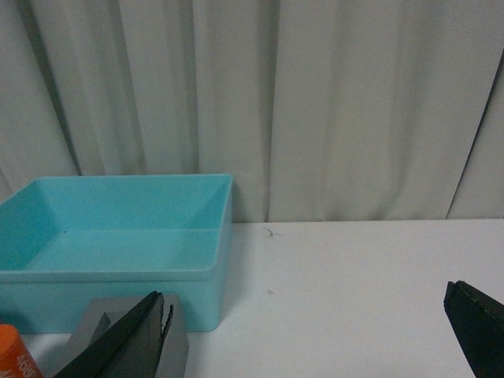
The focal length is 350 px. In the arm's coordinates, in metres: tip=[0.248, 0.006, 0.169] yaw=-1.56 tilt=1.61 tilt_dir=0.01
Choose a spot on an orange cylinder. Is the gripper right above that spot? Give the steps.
Orange cylinder: at (11, 374)
Going straight down, the gripper lands: below the picture
Gap right in the picture ≈ -0.234 m
Gap up in the picture ≈ 0.129 m
Picture right, in the arm's axes = (cos(yaw), sin(yaw)) = (cos(-1.56), sin(-1.56)) = (0.011, -1.000)
Picture up, in the arm's axes = (-sin(yaw), cos(yaw)) = (1.000, 0.011)
Move = gap right × picture right + gap up × picture up = -0.234 × (0.011, -1.000) + 0.129 × (1.000, 0.011) = (0.126, 0.235) m
New position = tip + move = (0.248, 0.006) + (0.126, 0.235) = (0.374, 0.241) m
Length of the move = √(0.126² + 0.235²) = 0.267 m
Lined up (within 0.02 m)? 0.267 ≥ 0.02, so no
